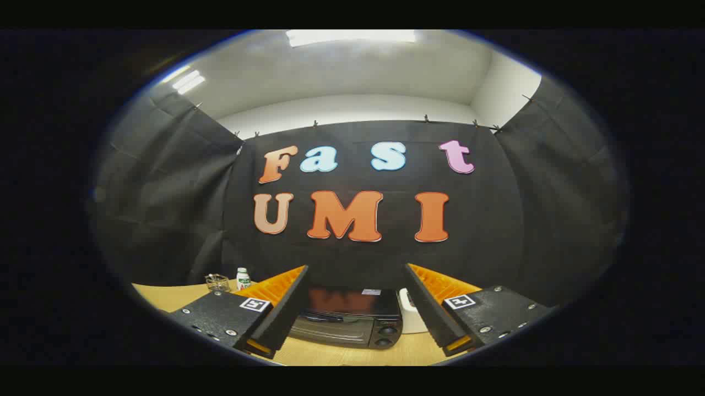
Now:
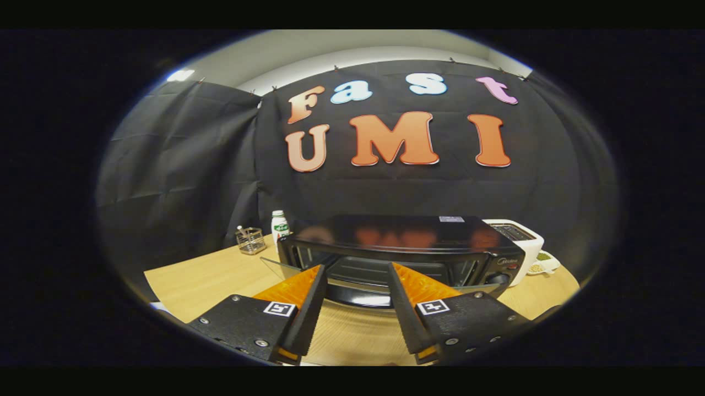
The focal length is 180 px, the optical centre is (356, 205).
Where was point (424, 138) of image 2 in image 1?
[371, 218]
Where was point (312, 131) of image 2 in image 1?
[278, 197]
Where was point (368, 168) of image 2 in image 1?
[320, 240]
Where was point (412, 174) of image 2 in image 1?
[357, 248]
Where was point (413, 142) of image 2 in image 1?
[362, 221]
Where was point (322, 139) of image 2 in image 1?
[285, 207]
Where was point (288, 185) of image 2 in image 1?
[250, 239]
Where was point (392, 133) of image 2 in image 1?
[345, 212]
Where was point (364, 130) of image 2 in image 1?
[322, 205]
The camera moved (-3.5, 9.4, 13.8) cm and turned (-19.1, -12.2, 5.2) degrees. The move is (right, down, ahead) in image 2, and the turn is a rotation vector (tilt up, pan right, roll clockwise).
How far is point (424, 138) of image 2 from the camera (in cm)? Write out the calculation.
Match in image 1: (371, 218)
Lens distortion: too large to triangulate
Depth ≈ 68.9 cm
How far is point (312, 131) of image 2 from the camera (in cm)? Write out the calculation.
Match in image 1: (278, 197)
Lens distortion: too large to triangulate
Depth ≈ 89.6 cm
